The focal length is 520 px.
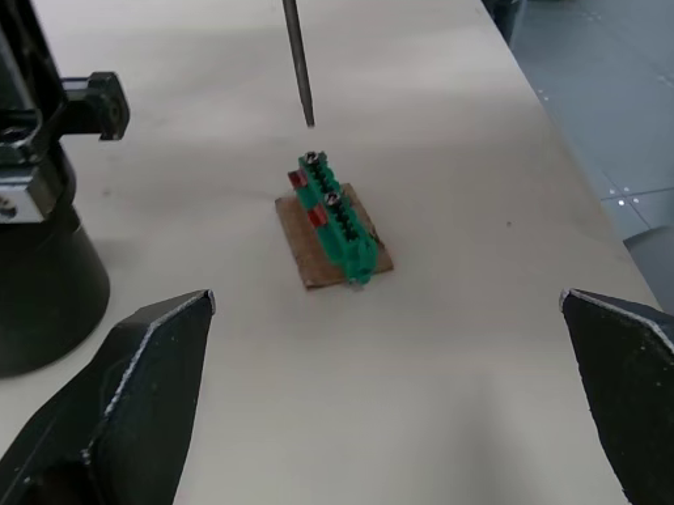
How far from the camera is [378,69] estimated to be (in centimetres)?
24.3

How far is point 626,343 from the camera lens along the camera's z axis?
78 mm

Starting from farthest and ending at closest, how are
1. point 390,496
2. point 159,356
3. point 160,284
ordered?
point 160,284, point 390,496, point 159,356

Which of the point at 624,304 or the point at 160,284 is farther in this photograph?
the point at 160,284

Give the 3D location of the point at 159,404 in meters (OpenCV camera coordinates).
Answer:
(-0.025, 0.022, 0.073)

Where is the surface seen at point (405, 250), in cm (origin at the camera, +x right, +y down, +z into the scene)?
(2.2, -0.1, 16.5)

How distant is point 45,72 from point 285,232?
83mm

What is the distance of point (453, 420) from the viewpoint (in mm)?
125

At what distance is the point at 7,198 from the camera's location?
0.101 meters

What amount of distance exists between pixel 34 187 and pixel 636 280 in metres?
0.162

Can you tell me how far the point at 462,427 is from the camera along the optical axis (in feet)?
0.407

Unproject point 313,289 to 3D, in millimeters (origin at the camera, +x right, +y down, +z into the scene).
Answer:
(-7, 11, 155)

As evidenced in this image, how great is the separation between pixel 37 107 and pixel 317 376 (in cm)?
8.7

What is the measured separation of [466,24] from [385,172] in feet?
0.445

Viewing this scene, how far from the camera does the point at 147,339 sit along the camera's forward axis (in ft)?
0.237

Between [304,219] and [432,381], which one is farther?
[304,219]

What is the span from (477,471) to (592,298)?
0.052 m

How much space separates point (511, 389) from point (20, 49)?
132mm

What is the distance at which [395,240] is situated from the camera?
0.169 m

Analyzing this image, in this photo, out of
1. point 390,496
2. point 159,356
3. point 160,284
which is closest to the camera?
point 159,356

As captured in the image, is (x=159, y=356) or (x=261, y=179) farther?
(x=261, y=179)

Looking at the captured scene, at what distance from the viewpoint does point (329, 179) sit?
0.168 m

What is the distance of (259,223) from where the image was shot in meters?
0.174
